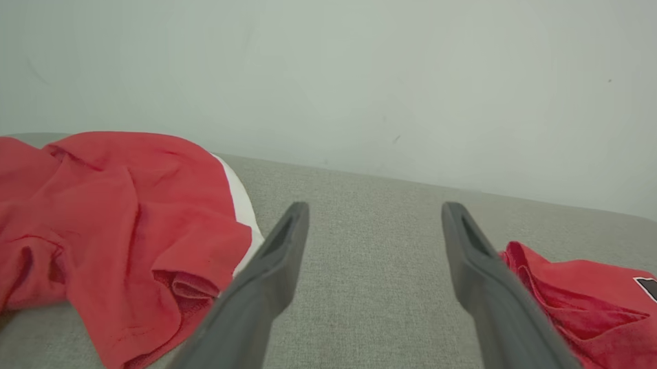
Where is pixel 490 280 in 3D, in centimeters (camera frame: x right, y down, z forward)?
(3.6, 2.1, 7.1)

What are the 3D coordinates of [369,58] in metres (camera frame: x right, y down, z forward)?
(0.064, -0.203, 0.529)

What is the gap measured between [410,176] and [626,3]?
468 millimetres

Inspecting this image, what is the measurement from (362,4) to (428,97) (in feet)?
0.605

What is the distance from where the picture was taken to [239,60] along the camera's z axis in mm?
534

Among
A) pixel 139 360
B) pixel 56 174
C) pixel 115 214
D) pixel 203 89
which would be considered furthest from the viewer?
pixel 203 89

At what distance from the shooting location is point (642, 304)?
240mm

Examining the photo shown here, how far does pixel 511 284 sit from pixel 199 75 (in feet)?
1.860

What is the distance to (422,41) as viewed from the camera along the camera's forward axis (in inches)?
20.29

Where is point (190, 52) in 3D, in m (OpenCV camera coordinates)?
(-0.209, -0.201, 0.528)

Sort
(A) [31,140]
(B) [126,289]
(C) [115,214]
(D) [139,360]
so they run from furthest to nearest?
1. (A) [31,140]
2. (C) [115,214]
3. (B) [126,289]
4. (D) [139,360]

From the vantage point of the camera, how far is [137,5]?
1.630ft

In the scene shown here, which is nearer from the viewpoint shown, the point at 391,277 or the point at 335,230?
the point at 391,277

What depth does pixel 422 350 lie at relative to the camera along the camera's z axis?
22.4 centimetres

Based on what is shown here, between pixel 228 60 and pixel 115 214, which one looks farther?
pixel 228 60

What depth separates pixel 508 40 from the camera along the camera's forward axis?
0.513 meters

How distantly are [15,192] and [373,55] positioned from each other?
45.4 centimetres

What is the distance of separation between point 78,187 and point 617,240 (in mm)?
603

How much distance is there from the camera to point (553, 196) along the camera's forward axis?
0.668 meters

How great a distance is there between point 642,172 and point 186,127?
3.022 ft

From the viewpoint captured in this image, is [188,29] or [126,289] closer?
[126,289]

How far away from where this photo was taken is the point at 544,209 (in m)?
0.452

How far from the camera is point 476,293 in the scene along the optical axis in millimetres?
74
